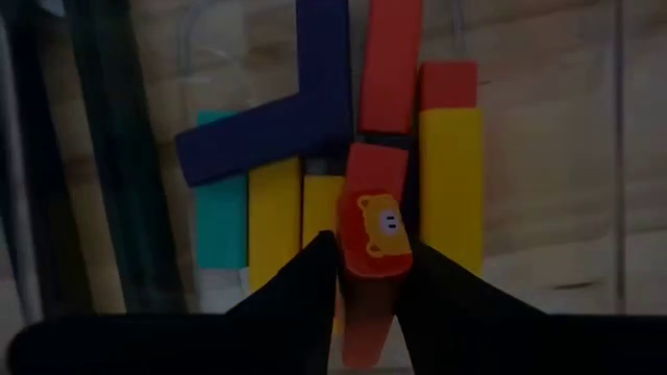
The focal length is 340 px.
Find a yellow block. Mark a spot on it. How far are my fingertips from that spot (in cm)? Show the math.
Where the fingertips would meet: at (367, 249), depth ≈ 11.0 cm
Yellow block: at (450, 126), depth ≈ 13.8 cm
Forward = object depth − fingertip depth = 13.8 − 11.0 = 2.8 cm
Right of the fingertips ≈ 3.7 cm
Down from the fingertips ≈ -4.5 cm
Distance = √(forward² + right² + down²) = √(2.8² + 3.7² + (-4.5)²) = 6.5 cm
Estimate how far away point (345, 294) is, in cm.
9.1
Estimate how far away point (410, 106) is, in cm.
15.1
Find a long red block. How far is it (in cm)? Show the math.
Pixel: (394, 17)
Edges: (365, 63), (418, 68)
Size in pixels = √((418 − 365)² + (68 − 63)²) = 53 px
Actual size ≈ 2.4 cm
Distance = focal length × actual size / size in pixels = 340 × 2.4 / 53 = 15.4 cm
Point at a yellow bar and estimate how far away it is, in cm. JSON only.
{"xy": [323, 186], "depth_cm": 15.0}
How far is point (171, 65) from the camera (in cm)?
17.8
